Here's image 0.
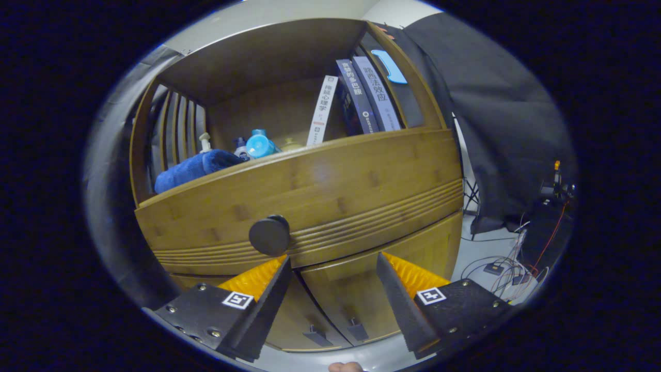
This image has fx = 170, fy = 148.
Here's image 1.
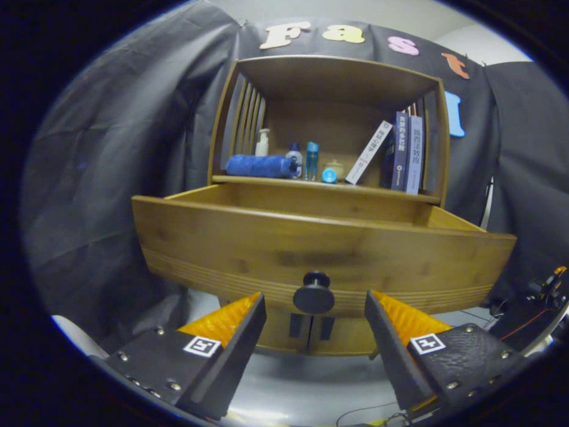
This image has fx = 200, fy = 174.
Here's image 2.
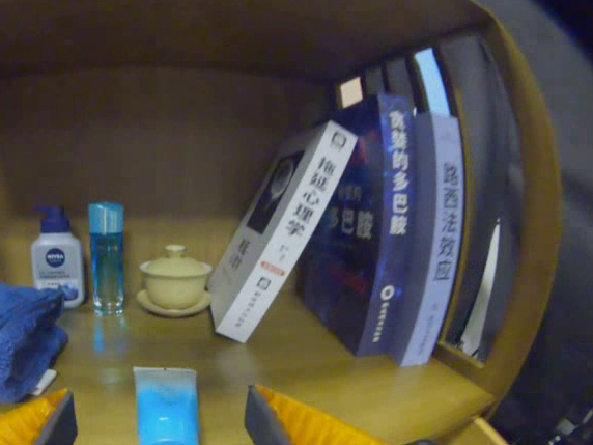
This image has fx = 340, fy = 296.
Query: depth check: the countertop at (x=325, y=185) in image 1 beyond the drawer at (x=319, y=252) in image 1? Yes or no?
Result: yes
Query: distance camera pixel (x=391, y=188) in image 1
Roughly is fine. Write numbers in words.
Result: forty-nine centimetres
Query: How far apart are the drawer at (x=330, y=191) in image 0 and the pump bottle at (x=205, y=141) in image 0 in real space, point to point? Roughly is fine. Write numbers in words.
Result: forty-seven centimetres
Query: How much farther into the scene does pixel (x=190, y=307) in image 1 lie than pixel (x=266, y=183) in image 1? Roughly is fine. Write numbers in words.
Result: twenty-nine centimetres
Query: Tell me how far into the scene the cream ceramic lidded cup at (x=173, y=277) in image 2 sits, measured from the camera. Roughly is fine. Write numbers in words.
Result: thirty-two centimetres
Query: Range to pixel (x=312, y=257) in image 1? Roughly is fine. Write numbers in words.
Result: sixteen centimetres
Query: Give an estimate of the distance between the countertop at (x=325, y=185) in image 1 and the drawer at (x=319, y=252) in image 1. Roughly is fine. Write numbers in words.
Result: twenty-seven centimetres
